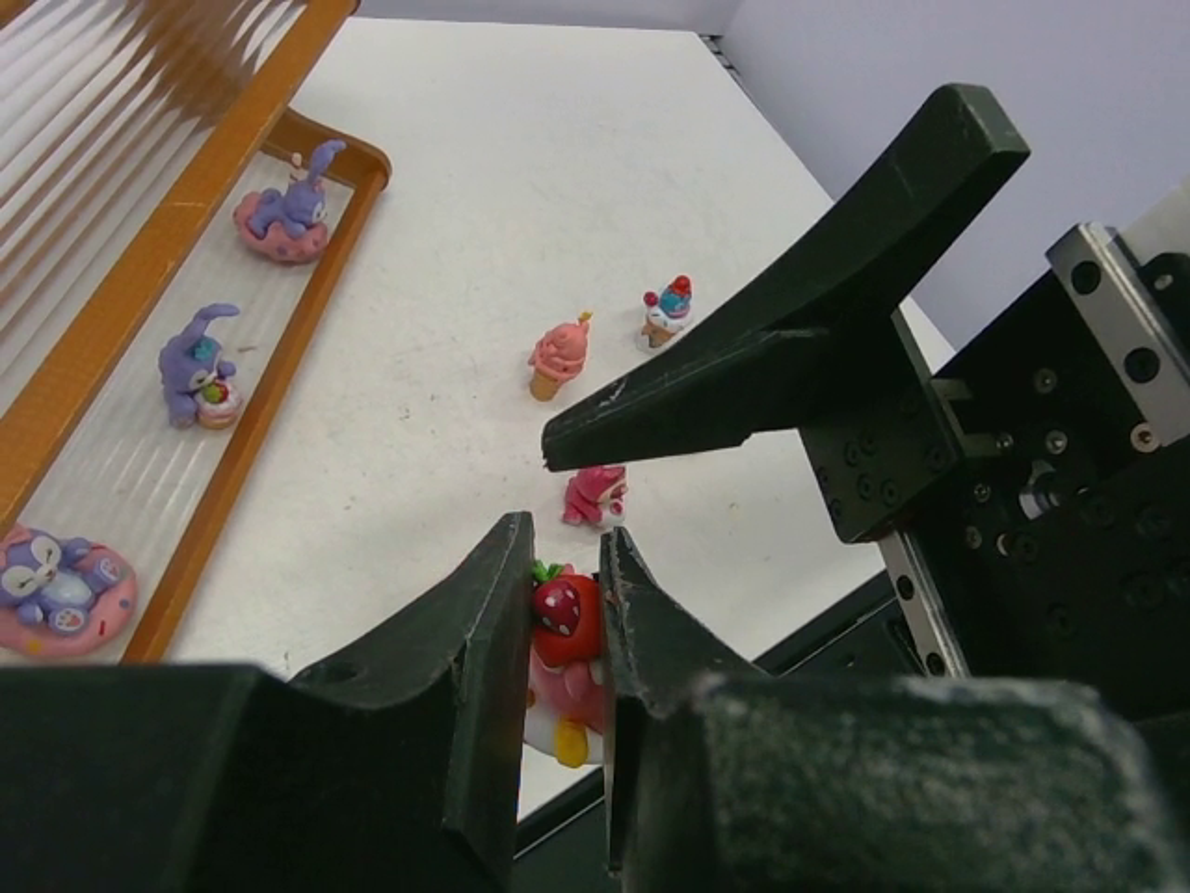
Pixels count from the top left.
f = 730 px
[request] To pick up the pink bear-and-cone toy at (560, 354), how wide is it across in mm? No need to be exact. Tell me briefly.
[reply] The pink bear-and-cone toy at (560, 354): about 37 mm.
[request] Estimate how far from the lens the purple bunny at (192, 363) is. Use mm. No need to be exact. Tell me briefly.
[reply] Its depth is about 408 mm.
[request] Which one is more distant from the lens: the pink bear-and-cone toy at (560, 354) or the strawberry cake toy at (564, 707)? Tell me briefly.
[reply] The pink bear-and-cone toy sits farther back.
